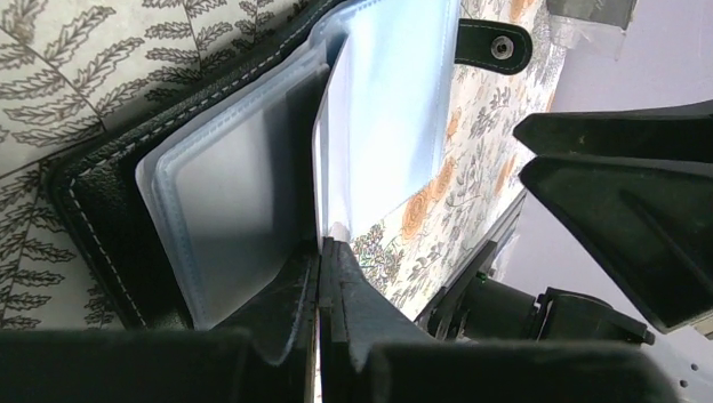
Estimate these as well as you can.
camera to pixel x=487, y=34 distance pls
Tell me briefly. 0.187 metres, roughly.
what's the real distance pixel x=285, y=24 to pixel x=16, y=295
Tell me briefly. Straight line: 0.085 metres.
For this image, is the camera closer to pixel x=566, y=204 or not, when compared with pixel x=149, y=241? no
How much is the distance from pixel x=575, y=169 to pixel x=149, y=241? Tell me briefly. I'd say 0.148 metres.
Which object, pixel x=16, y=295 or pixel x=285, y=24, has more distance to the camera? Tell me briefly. Pixel x=285, y=24 is farther.
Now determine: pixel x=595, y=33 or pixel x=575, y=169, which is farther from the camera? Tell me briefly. Pixel x=595, y=33 lies farther out.
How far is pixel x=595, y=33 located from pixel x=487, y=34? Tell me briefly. That's roughly 0.319 metres.
